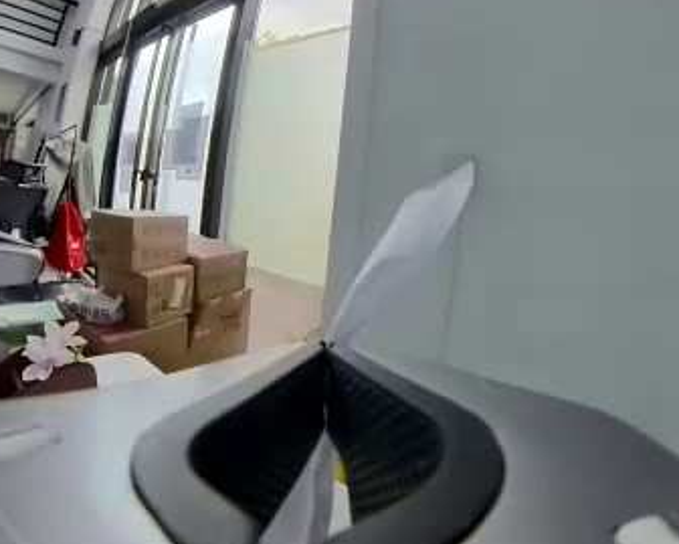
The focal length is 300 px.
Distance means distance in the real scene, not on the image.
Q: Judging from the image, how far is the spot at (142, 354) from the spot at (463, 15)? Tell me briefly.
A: The distance is about 140.2 centimetres.
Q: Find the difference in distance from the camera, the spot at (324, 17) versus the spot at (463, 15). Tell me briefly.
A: About 52.5 centimetres further away.
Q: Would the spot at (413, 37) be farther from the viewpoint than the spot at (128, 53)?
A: Nope
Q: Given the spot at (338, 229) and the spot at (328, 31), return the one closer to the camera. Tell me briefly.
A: Looks like the spot at (338, 229).
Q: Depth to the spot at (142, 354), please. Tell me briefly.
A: It's roughly 86.1 centimetres from the lens.
